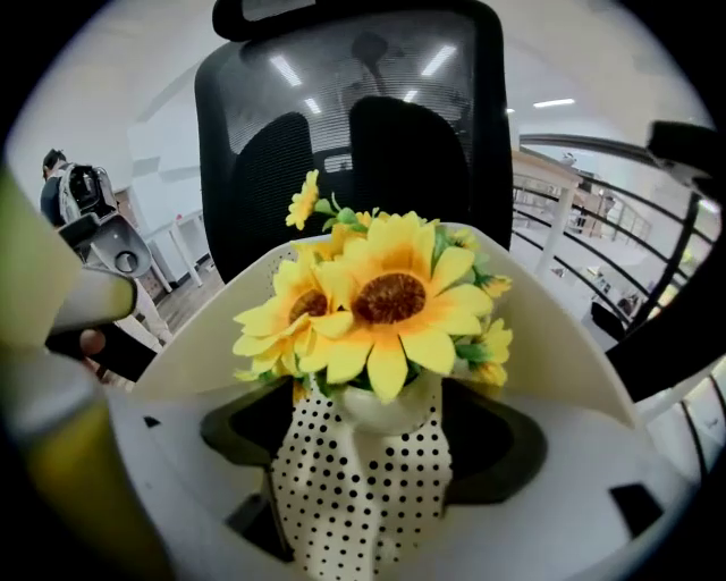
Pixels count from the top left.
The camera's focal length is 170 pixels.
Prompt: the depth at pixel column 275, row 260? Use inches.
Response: 8.3 in

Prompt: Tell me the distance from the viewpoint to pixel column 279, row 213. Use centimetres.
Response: 21.3 cm

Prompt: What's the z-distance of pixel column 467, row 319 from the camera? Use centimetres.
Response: 6.2 cm

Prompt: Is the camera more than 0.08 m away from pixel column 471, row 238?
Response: yep

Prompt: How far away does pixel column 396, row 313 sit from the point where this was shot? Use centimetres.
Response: 8.0 cm

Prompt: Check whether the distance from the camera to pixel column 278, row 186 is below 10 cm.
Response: nope

